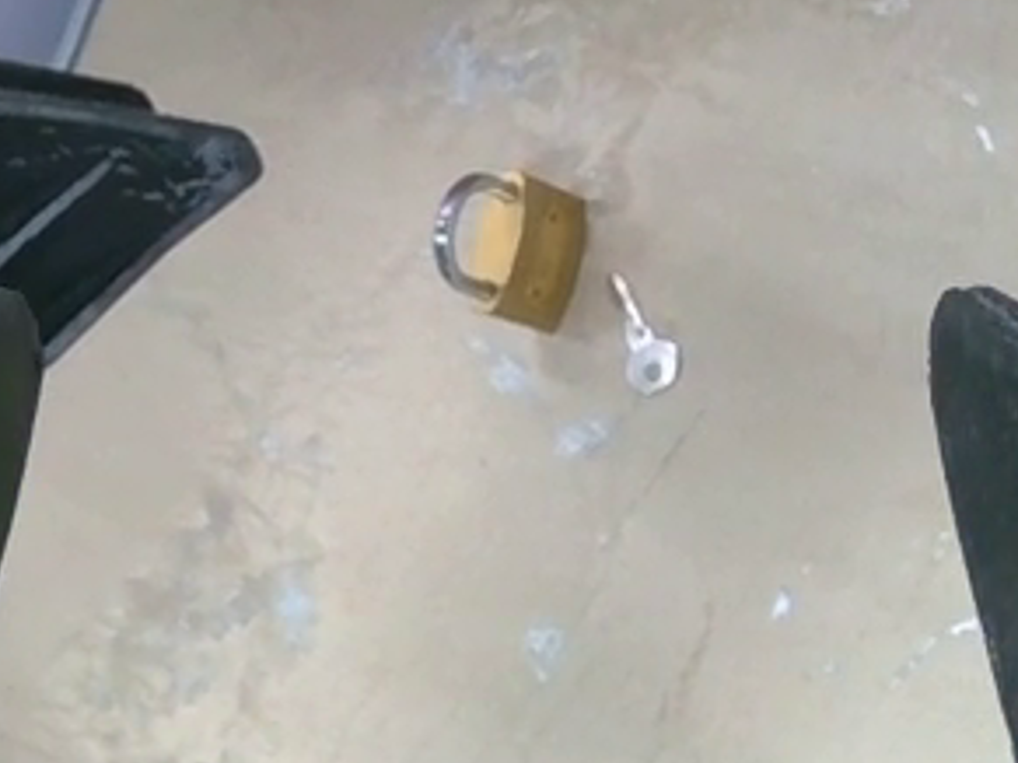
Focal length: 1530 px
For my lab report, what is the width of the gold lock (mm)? 51
